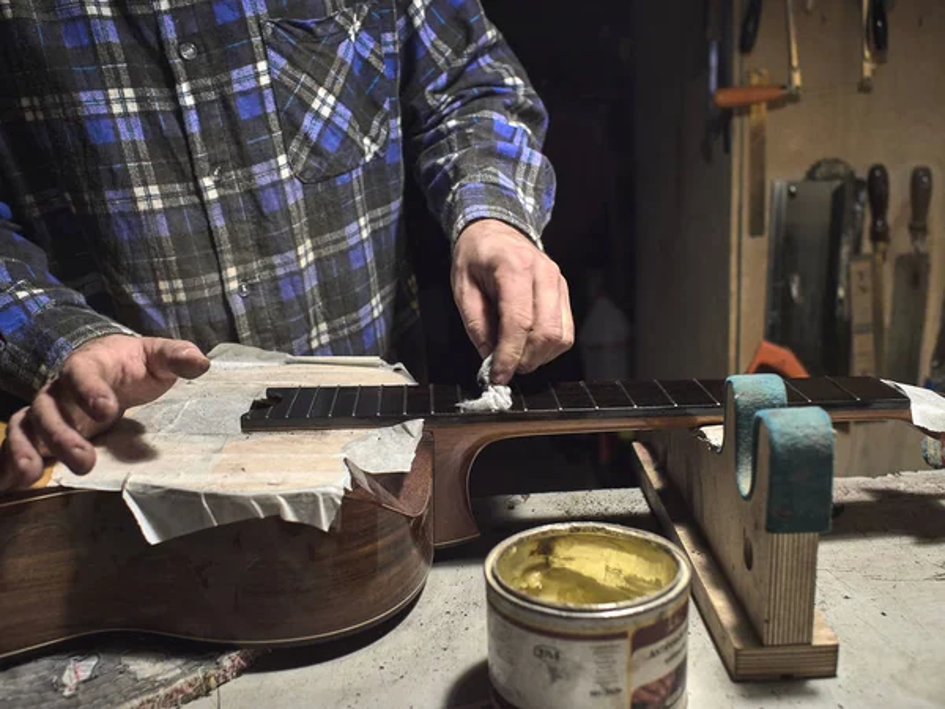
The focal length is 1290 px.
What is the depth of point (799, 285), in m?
1.667
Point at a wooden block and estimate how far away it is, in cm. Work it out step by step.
Position in the image: (725, 597)
Opposite edges: (633, 446), (794, 676)
Size in the image = √((794 − 633)² + (676 − 446)²) = 281 px
True size ≈ 18.3 cm
Depth = focal length × true size ÷ size in the image = 1290 × 18.3 ÷ 281 = 84.0 cm
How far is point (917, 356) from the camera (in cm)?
168.8
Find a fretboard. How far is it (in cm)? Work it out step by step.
Position in the image: (544, 400)
Opposite edges: (241, 419), (898, 391)
Size in the image = √((898 − 241)² + (419 − 391)²) = 658 px
True size ≈ 49.4 cm
Depth = focal length × true size ÷ size in the image = 1290 × 49.4 ÷ 658 = 96.8 cm
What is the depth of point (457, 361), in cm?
180.9
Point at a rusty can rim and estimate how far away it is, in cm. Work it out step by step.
Position in the image: (591, 607)
Opposite edges: (485, 571), (690, 572)
Size in the image = √((690 − 485)² + (572 − 571)²) = 205 px
True size ≈ 11.7 cm
Depth = focal length × true size ÷ size in the image = 1290 × 11.7 ÷ 205 = 73.6 cm
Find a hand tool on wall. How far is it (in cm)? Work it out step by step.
Position in the image: (911, 287)
Opposite edges: (901, 382), (923, 166)
Size in the image = √((923 − 901)² + (382 − 166)²) = 217 px
True size ≈ 28.0 cm
Depth = focal length × true size ÷ size in the image = 1290 × 28.0 ÷ 217 = 166.5 cm
